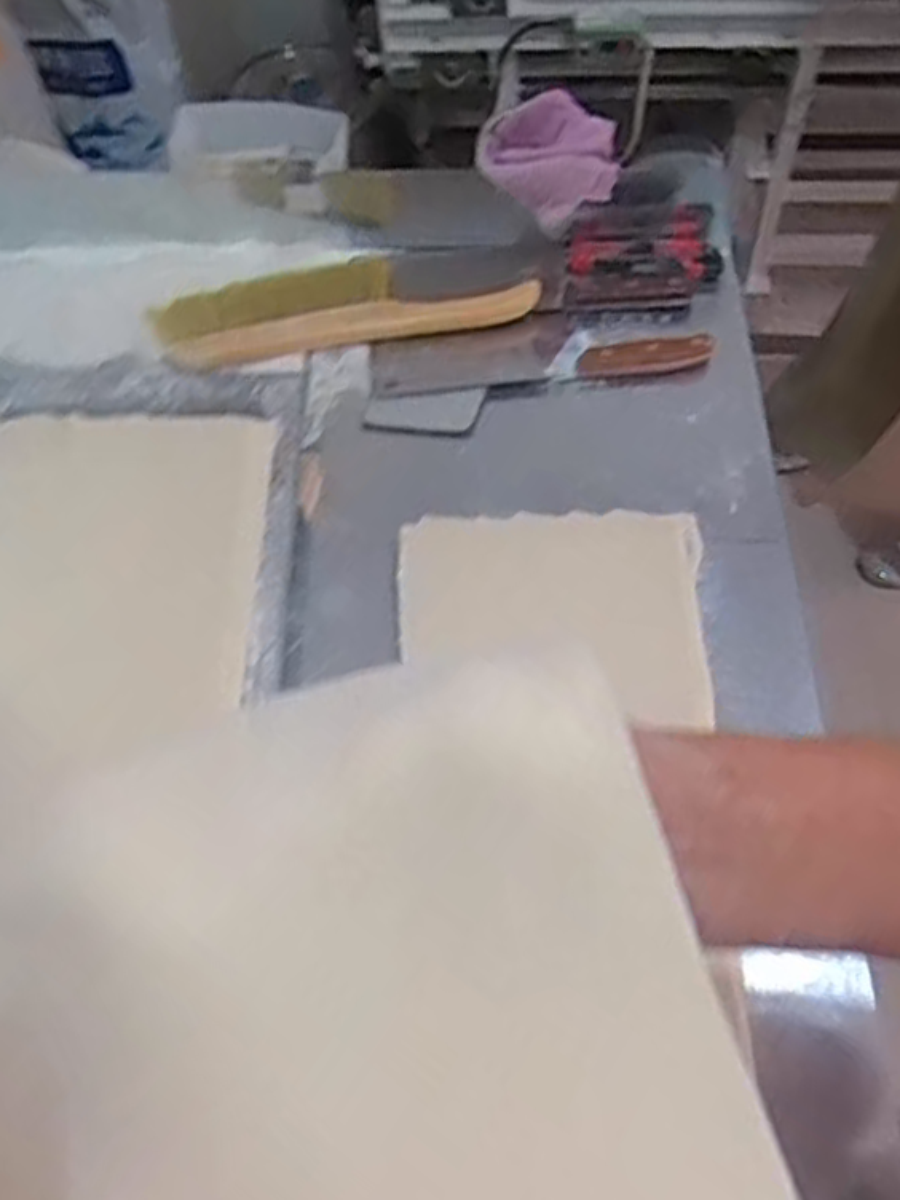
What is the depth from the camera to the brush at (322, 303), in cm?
93.4
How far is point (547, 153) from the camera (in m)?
0.900
